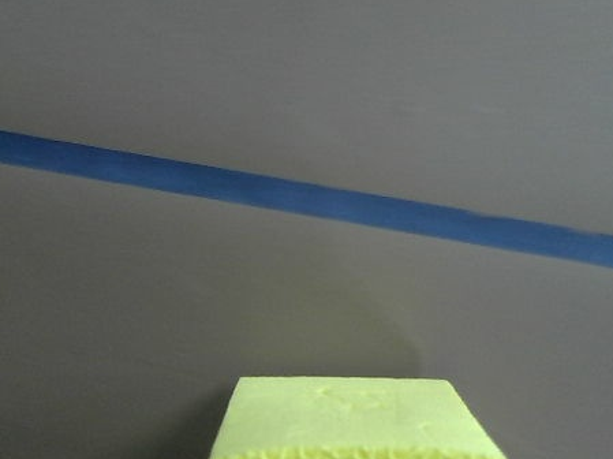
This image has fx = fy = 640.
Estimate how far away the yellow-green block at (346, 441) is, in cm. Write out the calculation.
Real size ~ 5.9 cm
Opposite edges: (216, 441), (492, 441)
Apparent size = 492 - 216 = 276 px
Depth = focal length * real size / apparent size = 640 * 5.9 / 276 = 13.7 cm
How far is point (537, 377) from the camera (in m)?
0.193
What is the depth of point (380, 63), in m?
0.195
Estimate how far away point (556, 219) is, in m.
0.195
